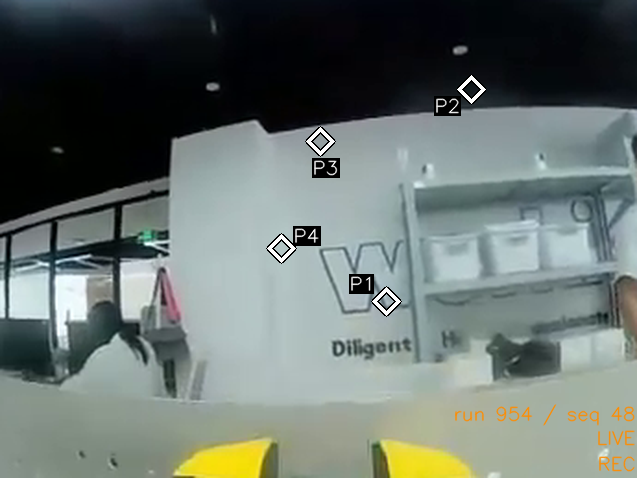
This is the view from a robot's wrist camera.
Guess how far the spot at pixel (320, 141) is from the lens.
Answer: 2.91 m
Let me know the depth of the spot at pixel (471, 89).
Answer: 2.56 m
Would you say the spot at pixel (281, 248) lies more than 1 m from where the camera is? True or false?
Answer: True
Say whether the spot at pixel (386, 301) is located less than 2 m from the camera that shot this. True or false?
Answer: False
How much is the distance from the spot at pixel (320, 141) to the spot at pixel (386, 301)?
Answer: 1.29 m
